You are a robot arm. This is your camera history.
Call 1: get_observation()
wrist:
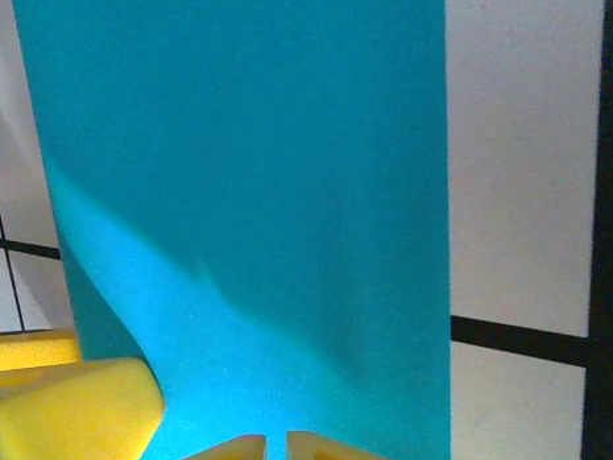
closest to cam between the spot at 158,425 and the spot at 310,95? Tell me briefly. I'd say the spot at 310,95.
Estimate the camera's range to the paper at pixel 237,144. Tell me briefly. Estimated at 97 mm.
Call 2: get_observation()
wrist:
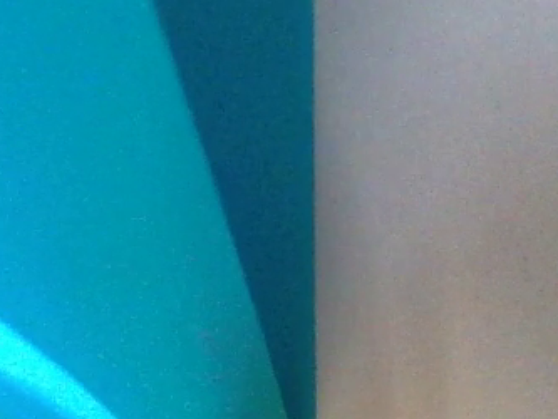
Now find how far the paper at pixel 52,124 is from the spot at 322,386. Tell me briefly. ~45 mm
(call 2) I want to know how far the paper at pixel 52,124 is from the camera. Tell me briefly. I'd estimate 80 mm.
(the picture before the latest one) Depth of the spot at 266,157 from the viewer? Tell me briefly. It's roughly 94 mm from the lens.
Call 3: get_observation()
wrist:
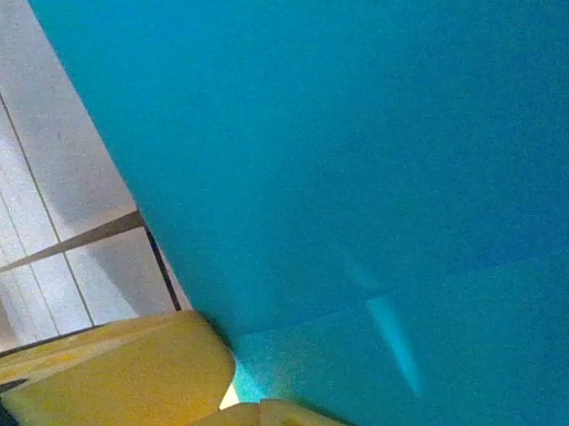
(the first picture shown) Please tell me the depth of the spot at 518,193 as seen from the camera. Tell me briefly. I'd estimate 69 mm.
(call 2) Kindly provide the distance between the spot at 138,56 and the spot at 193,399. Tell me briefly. 39 mm or so.
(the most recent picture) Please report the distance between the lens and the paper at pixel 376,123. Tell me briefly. The camera is 56 mm from the paper at pixel 376,123.
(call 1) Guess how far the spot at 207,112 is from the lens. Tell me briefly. Maybe 99 mm.
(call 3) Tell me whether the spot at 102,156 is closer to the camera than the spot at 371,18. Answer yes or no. no
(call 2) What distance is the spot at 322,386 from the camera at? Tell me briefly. Roughly 68 mm from the viewpoint.
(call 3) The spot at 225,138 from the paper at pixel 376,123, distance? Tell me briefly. About 28 mm, straight-line.
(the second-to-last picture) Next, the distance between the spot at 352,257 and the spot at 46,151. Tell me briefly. Close to 42 mm.
